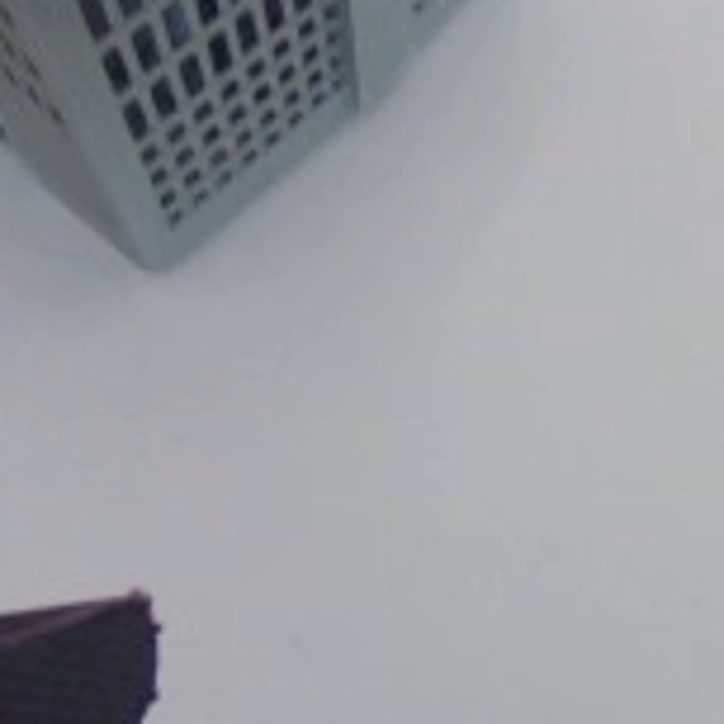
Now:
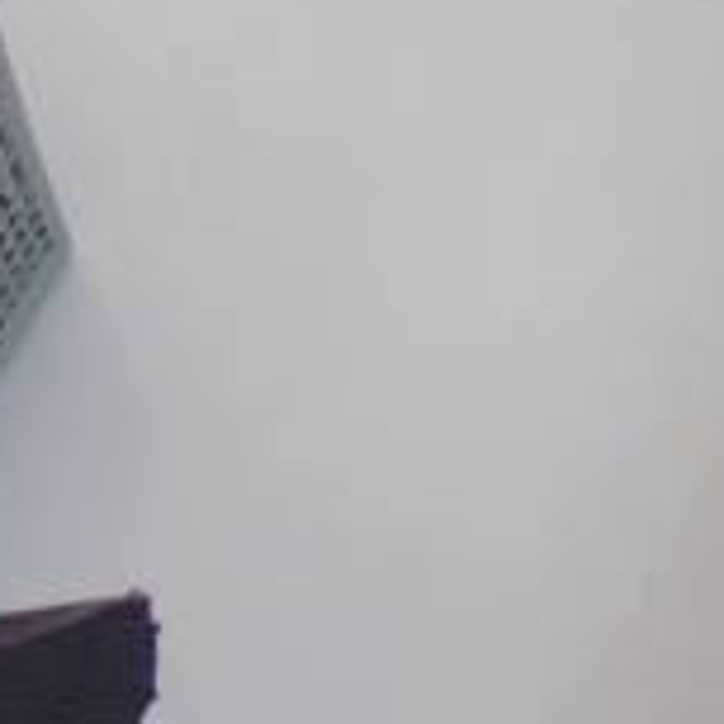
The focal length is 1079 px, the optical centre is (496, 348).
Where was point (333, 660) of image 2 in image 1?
out of view
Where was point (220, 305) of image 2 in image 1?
[694, 9]
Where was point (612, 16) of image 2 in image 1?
out of view
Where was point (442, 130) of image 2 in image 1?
out of view
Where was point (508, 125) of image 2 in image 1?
out of view
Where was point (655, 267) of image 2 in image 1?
out of view
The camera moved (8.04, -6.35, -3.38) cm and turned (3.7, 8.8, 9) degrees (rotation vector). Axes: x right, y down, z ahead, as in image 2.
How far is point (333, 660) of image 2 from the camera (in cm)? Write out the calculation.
Match in image 1: out of view, so can't triangulate
Estimated depth ≈ 27.4 cm
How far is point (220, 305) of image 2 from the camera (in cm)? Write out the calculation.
Match in image 1: (694, 9)
Lens distortion: too large to triangulate
Estimated depth ≈ 31.9 cm
